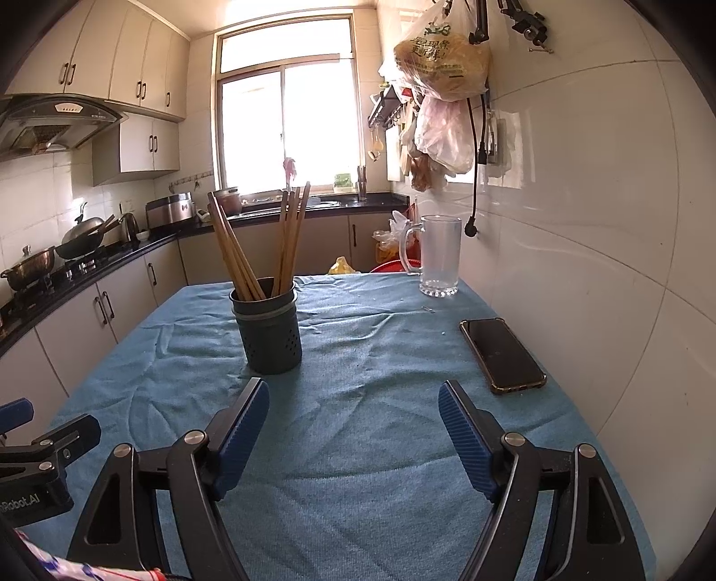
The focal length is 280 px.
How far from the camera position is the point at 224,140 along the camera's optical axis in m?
1.749

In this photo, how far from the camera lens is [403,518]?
161 mm

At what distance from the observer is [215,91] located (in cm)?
150.0

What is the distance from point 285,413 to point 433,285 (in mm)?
380

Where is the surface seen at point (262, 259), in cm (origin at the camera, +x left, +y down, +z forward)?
(54.4, -29.3, 155.7)

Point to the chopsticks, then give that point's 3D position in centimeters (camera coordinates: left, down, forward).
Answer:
[286, 241], at (8.5, -8.6, 33.6)

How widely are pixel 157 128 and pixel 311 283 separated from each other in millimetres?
1954

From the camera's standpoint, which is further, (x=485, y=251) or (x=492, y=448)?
(x=485, y=251)

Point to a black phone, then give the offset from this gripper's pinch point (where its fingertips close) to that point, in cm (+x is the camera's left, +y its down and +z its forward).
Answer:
(501,353), offset (-19.8, 2.4, 20.1)

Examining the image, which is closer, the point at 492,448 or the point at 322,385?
the point at 492,448

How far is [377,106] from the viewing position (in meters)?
1.271

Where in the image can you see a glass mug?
[436, 254]

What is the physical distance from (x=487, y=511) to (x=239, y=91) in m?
2.620

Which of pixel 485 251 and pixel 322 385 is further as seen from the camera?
pixel 485 251

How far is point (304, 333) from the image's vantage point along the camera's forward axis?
1.369ft

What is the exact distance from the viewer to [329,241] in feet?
5.013

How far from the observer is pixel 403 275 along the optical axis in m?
0.633

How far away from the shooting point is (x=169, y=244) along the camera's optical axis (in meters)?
1.374

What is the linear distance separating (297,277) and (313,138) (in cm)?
171.0

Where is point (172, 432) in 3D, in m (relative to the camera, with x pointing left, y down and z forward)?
(0.198, 0.136, 0.231)
